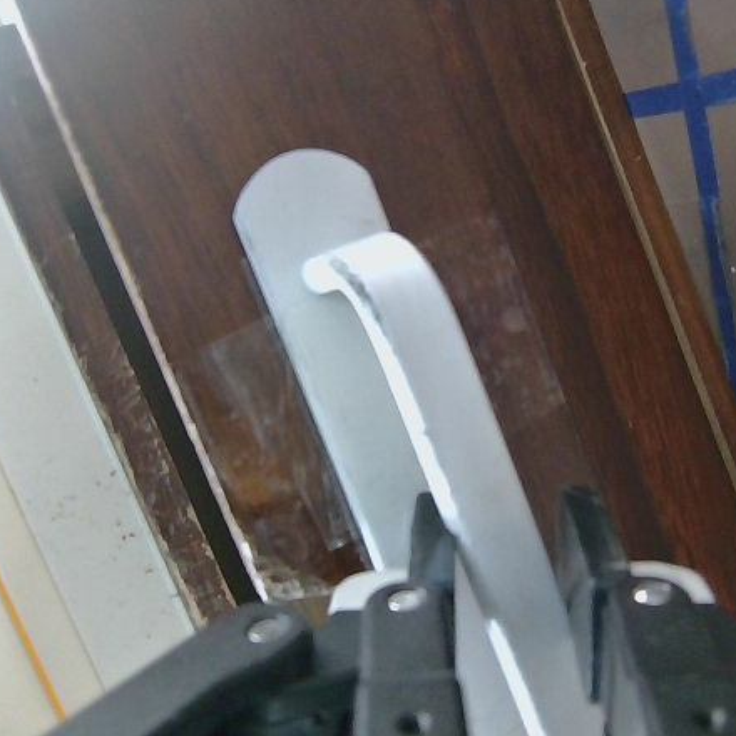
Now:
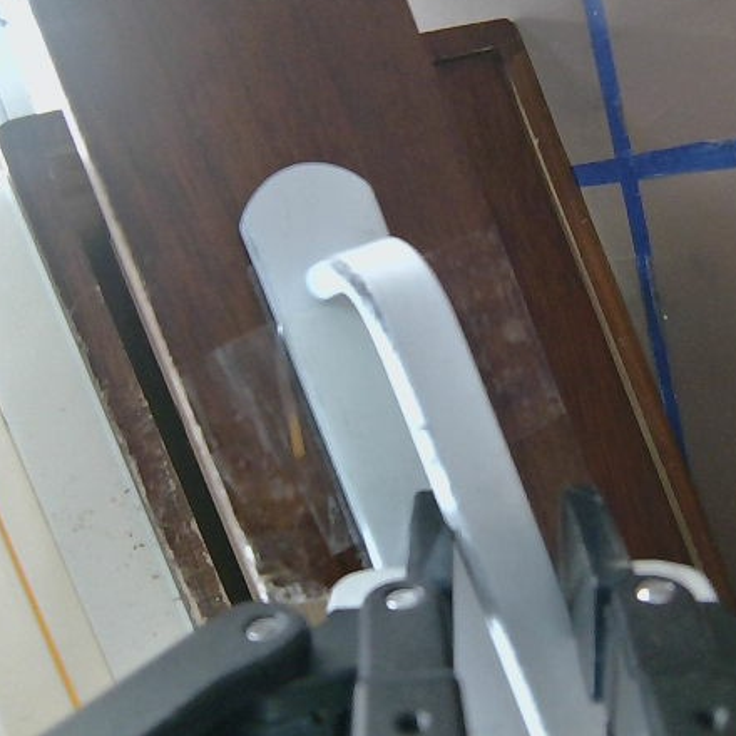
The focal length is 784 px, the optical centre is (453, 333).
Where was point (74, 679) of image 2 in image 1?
[57, 687]
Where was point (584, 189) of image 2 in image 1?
[639, 121]
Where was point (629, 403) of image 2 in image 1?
[689, 368]
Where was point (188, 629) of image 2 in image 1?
[188, 631]
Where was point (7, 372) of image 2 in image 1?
out of view
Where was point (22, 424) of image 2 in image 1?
out of view
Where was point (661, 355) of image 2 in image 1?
[727, 313]
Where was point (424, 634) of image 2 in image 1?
on the gripper
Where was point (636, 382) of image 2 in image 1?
[697, 343]
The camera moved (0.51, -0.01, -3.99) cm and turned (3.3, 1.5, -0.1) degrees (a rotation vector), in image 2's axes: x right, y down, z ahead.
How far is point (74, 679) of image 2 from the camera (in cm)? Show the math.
In image 1: (57, 687)
Lens distortion: small
Corrected for the turn = (57, 687) rotated by (-3.3, -1.5, 0.1) degrees = (18, 748)
Shift in y = 748 - 679 = 69 px
Pixels from centre = 748 - 333 = 415 px
Depth = (focal length * move down - pixels from centre * move ahead) / shift = (784 * (-0.01) - 415 * (-3.99)) / 69 = (-7.84 - (-1655.85)) / 69 = 1648.01 / 69 = 23.9 cm
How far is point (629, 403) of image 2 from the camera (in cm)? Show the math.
In image 1: (689, 368)
Lens distortion: small
Corrected for the turn = (689, 368) rotated by (-3.3, -1.5, 0.1) degrees = (668, 413)
Shift in x = 668 - 629 = 39 px
Pixels from centre = 668 - 453 = 215 px
Depth = (focal length * move right - pixels from centre * move ahead) / shift = (784 * 0.51 - 215 * (-3.99)) / 39 = (399.84 - (-857.85)) / 39 = 1257.69 / 39 = 32.2 cm
